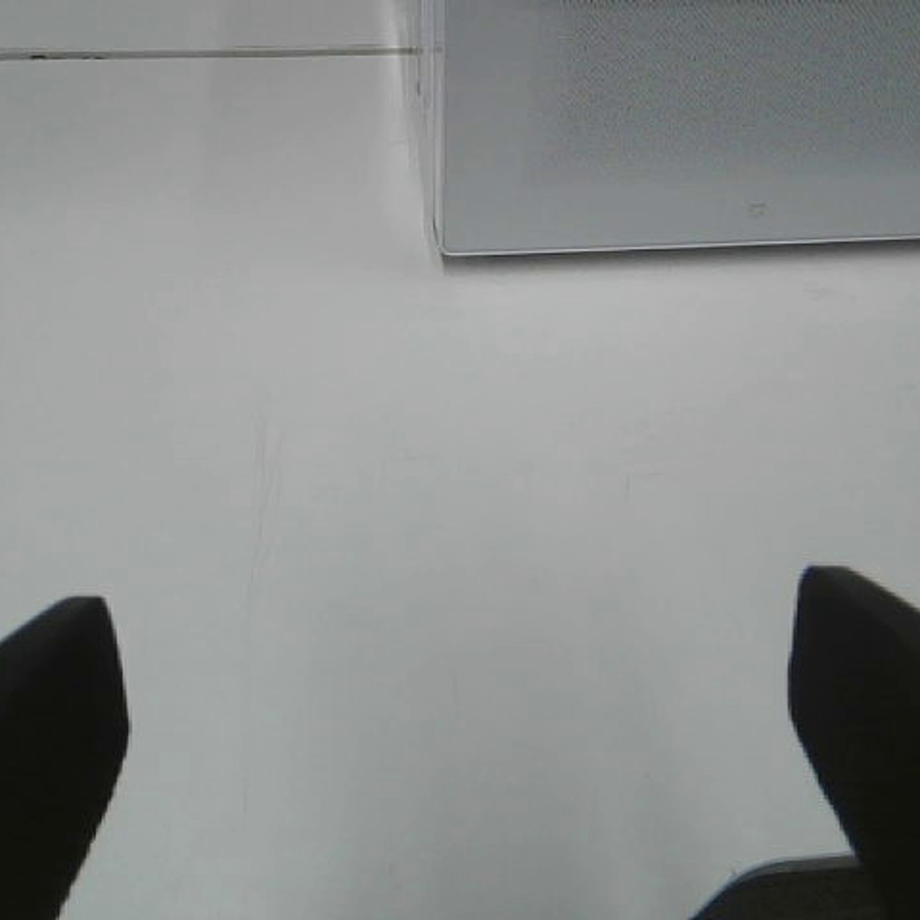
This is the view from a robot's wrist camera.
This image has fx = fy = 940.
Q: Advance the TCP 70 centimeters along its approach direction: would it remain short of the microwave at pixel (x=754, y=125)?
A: nope
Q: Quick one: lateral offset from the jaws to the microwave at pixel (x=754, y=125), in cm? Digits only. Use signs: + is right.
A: 15.8
